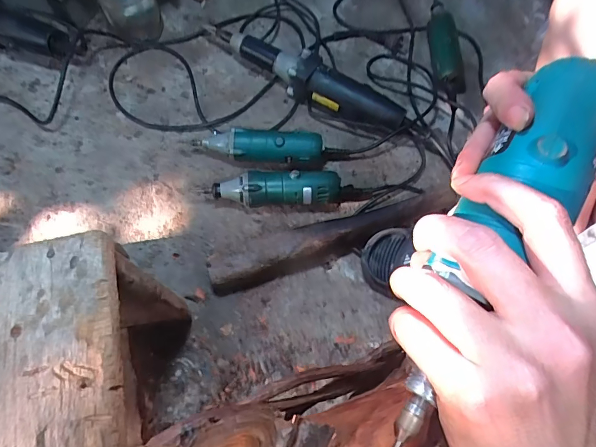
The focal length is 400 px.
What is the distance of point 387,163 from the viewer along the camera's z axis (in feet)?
2.30

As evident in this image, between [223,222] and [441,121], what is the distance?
43.6cm

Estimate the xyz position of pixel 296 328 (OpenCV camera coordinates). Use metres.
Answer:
(-0.002, 0.153, 0.587)

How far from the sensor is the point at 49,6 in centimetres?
68.1

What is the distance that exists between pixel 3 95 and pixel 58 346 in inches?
24.15

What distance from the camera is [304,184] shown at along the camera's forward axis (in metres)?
0.62

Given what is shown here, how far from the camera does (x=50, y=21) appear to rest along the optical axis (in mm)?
682

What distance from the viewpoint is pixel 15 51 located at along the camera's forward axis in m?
0.69

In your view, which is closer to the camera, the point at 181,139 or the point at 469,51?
the point at 181,139

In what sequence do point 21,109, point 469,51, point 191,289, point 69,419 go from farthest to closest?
point 469,51, point 21,109, point 191,289, point 69,419

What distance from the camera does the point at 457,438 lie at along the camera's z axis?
0.547 ft

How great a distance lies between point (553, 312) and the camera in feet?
0.49

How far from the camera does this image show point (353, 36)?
0.83 metres

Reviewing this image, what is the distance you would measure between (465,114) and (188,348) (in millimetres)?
623

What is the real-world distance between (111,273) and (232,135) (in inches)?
15.10

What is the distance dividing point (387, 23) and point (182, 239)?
2.046 ft

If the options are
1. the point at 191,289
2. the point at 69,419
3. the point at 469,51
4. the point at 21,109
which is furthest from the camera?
the point at 469,51

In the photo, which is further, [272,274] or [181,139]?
[181,139]

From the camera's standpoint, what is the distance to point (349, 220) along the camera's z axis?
0.61 meters

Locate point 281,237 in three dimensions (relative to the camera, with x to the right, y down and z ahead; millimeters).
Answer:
(-24, 20, 584)

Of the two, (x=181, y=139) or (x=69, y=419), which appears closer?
(x=69, y=419)

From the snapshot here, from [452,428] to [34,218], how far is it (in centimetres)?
66.0

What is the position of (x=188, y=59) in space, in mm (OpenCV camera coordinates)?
(-205, -309, 760)
